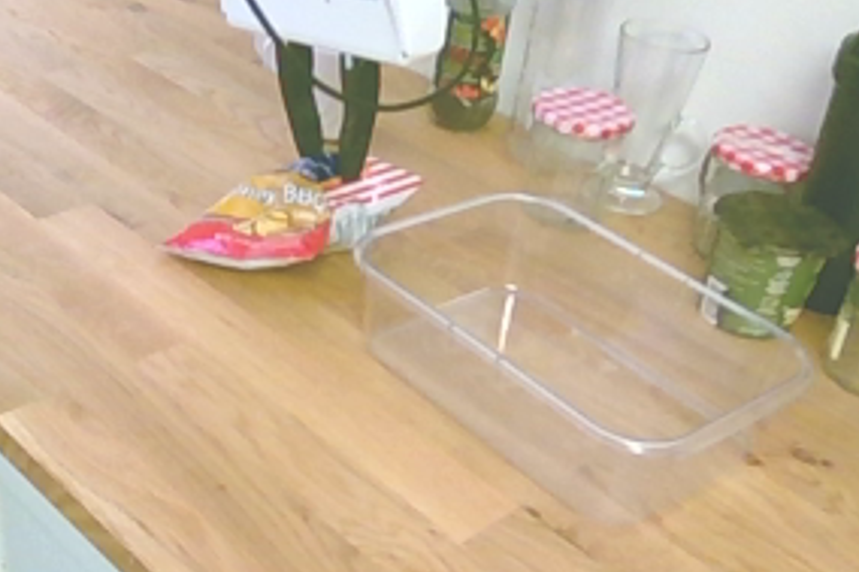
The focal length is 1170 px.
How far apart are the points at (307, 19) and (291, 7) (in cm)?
1.7
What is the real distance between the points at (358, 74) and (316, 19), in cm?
4.8
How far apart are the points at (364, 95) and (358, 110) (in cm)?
1.1
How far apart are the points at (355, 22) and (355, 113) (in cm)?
6.7
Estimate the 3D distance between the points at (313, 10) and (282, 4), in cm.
3.2
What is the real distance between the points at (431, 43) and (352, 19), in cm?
5.8
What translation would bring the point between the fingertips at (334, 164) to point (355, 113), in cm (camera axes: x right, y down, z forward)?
1.5, -2.4, -5.9
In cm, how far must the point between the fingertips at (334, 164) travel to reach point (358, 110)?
6.6
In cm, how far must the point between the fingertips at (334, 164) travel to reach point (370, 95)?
7.3
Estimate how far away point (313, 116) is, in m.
0.890
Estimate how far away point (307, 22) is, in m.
0.821
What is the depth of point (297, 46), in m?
0.856
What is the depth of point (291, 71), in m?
0.865
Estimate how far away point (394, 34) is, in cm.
76.2
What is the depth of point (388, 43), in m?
0.770
